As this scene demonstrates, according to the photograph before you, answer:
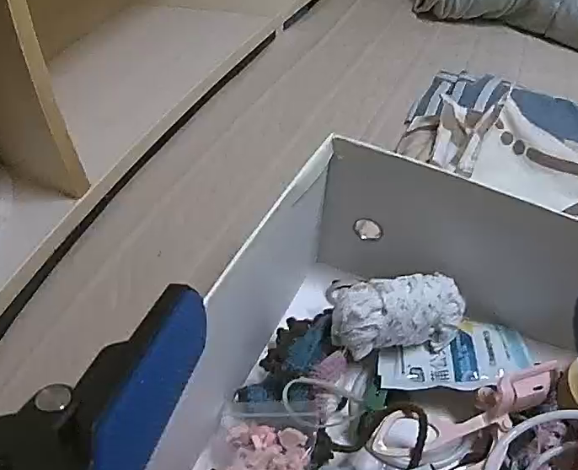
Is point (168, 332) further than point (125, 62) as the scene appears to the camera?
No

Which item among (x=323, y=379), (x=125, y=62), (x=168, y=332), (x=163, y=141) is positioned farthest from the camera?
(x=125, y=62)

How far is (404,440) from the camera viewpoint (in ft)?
0.847

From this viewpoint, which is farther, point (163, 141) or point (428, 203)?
point (163, 141)

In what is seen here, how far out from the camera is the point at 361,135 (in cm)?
50.4

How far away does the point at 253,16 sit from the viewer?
2.077ft

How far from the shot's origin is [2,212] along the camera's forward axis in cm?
40.6

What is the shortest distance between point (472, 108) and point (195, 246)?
0.315 meters

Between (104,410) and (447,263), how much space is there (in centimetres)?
27.4

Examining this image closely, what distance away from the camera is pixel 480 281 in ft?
1.045

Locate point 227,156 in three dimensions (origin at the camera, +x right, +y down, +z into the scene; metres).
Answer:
(-0.059, -0.073, 0.488)

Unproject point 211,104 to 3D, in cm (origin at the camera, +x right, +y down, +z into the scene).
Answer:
(-8.7, -13.8, 54.8)

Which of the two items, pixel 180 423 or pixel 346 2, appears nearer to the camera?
pixel 180 423

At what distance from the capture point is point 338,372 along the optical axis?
291 mm

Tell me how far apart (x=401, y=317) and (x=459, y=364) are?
0.055 metres

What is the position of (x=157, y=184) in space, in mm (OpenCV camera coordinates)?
(-123, -43, 470)

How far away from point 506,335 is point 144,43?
529 millimetres

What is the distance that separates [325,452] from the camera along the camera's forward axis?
0.275 m

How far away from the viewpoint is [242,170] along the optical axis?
47.5 cm

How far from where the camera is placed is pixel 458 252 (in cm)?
31.2

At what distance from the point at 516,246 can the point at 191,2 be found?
594 mm

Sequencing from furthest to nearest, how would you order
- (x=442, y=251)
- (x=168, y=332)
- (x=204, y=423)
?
(x=442, y=251)
(x=204, y=423)
(x=168, y=332)

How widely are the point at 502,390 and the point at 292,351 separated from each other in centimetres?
11.8
